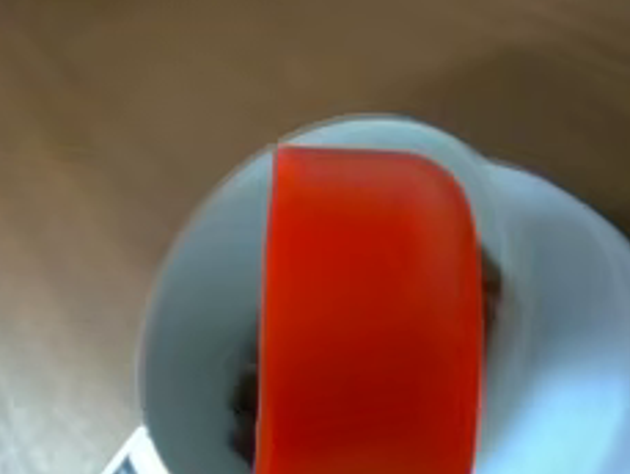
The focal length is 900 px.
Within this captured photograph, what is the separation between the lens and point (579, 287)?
0.831ft

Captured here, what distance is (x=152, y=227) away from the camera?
1.418 ft

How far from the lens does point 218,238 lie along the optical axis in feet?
0.936

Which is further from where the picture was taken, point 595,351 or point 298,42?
point 298,42

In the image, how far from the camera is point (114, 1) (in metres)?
0.552

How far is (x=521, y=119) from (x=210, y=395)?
16.1cm

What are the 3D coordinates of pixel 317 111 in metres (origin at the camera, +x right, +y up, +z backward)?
(0.001, 0.056, -0.409)

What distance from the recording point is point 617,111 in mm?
324

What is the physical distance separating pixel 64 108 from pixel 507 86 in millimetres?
284

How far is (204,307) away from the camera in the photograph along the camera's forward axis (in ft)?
0.932

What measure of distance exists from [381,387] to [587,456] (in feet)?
0.499

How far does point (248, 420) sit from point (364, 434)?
179 millimetres

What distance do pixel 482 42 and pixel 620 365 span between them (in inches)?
6.91

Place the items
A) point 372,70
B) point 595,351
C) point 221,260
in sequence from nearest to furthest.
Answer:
1. point 595,351
2. point 221,260
3. point 372,70

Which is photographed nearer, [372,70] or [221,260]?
[221,260]

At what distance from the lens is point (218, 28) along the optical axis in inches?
18.87

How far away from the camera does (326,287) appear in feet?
0.340

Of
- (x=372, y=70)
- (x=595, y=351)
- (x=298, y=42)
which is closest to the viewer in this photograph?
(x=595, y=351)

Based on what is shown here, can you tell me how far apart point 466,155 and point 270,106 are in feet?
0.655

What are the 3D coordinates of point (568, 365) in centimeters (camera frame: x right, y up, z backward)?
(6.8, -3.5, -24.4)

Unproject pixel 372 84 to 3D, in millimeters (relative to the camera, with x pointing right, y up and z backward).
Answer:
(25, 66, -396)

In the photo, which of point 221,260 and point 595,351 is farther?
point 221,260

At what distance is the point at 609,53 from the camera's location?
338mm
